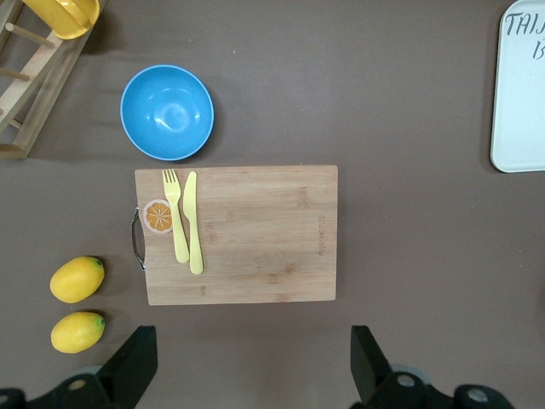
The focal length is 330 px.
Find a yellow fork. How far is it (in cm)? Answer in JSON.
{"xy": [173, 192], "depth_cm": 53.7}
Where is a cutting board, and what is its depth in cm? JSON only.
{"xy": [267, 217], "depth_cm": 55.6}
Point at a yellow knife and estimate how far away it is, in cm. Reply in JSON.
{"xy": [190, 192], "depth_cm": 54.1}
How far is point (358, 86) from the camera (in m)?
0.533
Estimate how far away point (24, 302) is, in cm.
57.7
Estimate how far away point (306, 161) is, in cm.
55.2
